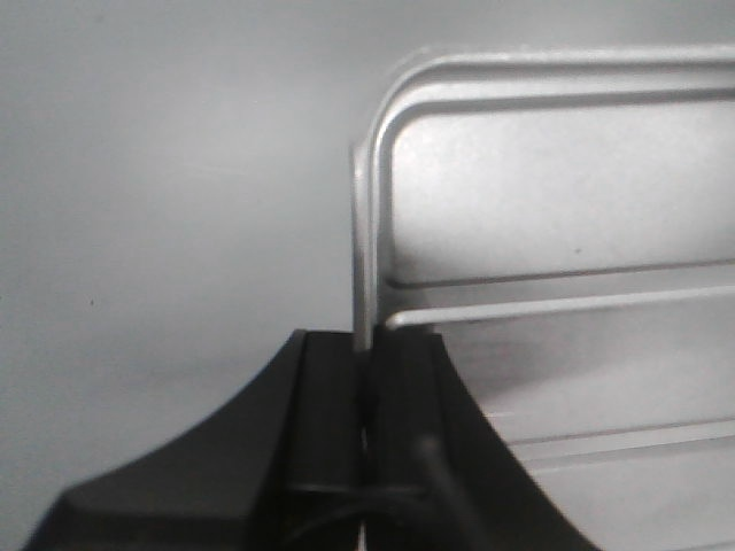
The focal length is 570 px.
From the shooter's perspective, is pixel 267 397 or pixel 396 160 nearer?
pixel 267 397

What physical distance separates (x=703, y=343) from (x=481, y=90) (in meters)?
0.09

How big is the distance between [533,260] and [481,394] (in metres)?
0.04

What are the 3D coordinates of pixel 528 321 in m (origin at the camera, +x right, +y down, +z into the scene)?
(0.044, 0.018, 0.144)

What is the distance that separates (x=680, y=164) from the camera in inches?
5.59

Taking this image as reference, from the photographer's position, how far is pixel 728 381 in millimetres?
158

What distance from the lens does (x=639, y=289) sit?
14.1 centimetres

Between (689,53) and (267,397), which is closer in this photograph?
(267,397)

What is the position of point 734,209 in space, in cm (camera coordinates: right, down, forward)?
(10.0, -1.1, 15.1)

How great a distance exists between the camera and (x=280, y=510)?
0.240 ft

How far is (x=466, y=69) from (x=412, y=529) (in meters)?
0.09

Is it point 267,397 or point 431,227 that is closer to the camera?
point 267,397

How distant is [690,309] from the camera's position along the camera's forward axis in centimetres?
14.8

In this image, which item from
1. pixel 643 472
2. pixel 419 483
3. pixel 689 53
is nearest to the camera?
pixel 419 483

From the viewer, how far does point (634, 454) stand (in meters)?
0.16

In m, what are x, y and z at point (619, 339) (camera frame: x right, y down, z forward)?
(0.069, 0.023, 0.149)

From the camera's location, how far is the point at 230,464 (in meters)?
0.07

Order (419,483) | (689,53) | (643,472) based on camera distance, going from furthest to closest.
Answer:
(643,472) → (689,53) → (419,483)

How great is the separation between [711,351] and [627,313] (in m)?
0.03

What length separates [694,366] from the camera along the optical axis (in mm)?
154

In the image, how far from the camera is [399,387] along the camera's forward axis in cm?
9.3

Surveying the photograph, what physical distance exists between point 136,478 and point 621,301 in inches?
4.59
